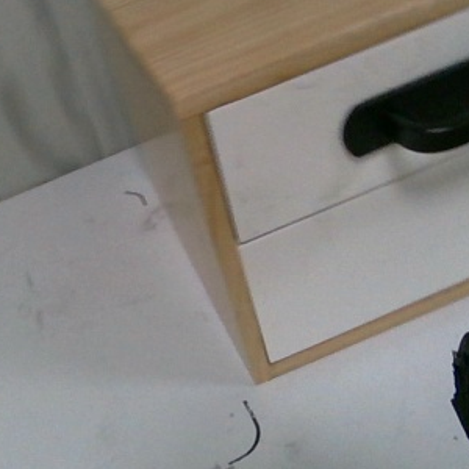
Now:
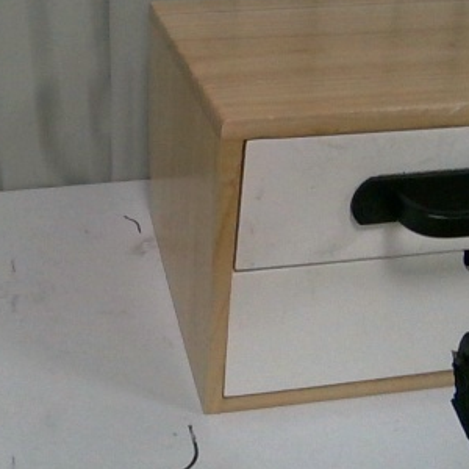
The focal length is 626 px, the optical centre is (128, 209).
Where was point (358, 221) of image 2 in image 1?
[355, 153]
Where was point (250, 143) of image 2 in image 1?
[211, 114]
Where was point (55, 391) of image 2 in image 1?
[102, 402]
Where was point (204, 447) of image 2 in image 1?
[264, 421]
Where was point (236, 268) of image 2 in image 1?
[240, 240]
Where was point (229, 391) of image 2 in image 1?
[273, 357]
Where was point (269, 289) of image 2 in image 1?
[282, 251]
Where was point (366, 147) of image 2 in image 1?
[340, 77]
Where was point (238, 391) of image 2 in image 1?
[283, 354]
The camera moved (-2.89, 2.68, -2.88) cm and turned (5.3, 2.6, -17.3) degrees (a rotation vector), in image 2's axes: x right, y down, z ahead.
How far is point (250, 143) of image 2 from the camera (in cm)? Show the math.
Match in image 1: (211, 114)
Lens distortion: small
Without the rotation = (211, 114) rotated by (-5.3, -2.6, 17.3) degrees = (198, 196)
Disparity in y = 196 - 143 = 53 px
Pixels from centre = 196 - 209 = -13 px
Depth = (focal length * move down - pixels from centre * move ahead) / disparity = (626 * 2.68 - (-13) * (-2.88)) / 53 = (1677.68 - 37.44) / 53 = 1640.24 / 53 = 30.9 cm
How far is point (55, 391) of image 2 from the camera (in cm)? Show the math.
Match in image 1: (102, 402)
Lens distortion: small
Without the rotation = (102, 402) rotated by (-5.3, -2.6, 17.3) degrees = (5, 446)
Disparity in y = 446 - 391 = 55 px
Pixels from centre = 446 - 209 = 237 px
Depth = (focal length * move down - pixels from centre * move ahead) / disparity = (626 * 2.68 - 237 * (-2.88)) / 55 = (1677.68 - (-682.56)) / 55 = 2360.24 / 55 = 42.9 cm
